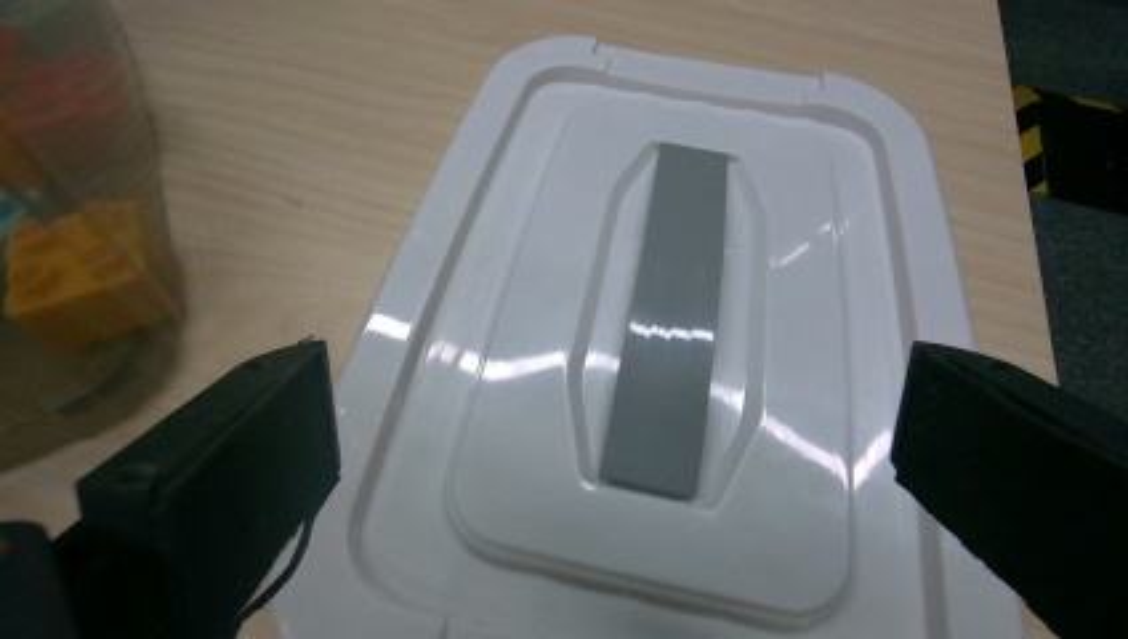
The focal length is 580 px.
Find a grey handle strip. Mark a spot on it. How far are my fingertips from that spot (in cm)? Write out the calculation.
Where the fingertips would meet: at (608, 352), depth ≈ 11.2 cm
Grey handle strip: at (674, 320), depth ≈ 16.5 cm
Forward = object depth − fingertip depth = 16.5 − 11.2 = 5.3 cm
Right of the fingertips ≈ 2.3 cm
Down from the fingertips ≈ -0.6 cm
Distance = √(forward² + right² + down²) = √(5.3² + 2.3² + (-0.6)²) = 5.8 cm
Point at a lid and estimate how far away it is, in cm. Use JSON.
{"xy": [533, 201], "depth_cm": 19.5}
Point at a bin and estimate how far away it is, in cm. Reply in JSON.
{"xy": [81, 267], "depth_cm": 15.2}
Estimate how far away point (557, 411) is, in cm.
15.1
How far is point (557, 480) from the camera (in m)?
0.140
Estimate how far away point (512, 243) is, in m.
0.185
